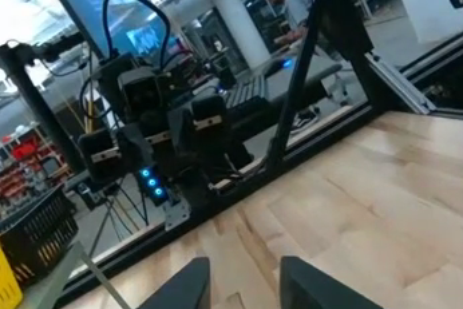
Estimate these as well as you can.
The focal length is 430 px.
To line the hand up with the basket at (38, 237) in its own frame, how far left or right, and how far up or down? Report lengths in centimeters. 16.8 cm left, 11.6 cm down
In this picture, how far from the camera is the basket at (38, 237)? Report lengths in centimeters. 39.9 cm
